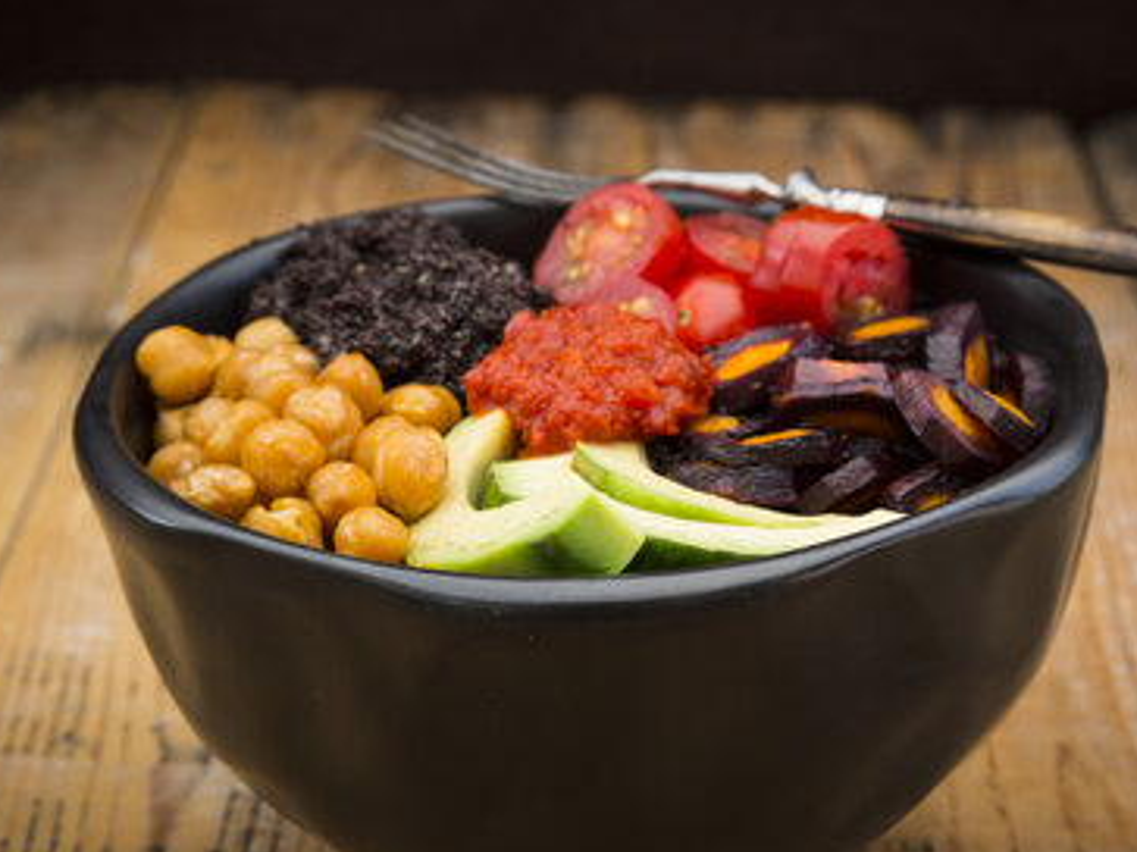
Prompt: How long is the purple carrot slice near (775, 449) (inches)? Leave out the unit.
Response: 1

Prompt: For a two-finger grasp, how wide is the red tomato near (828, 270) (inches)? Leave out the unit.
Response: 1

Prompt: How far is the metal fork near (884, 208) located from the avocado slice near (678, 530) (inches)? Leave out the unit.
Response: 4

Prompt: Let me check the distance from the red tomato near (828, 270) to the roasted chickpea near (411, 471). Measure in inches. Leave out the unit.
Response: 4

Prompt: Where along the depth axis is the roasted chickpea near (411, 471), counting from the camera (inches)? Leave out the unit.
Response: 18

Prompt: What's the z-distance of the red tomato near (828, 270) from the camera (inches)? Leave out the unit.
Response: 20

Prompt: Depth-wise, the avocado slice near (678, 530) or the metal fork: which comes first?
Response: avocado slice

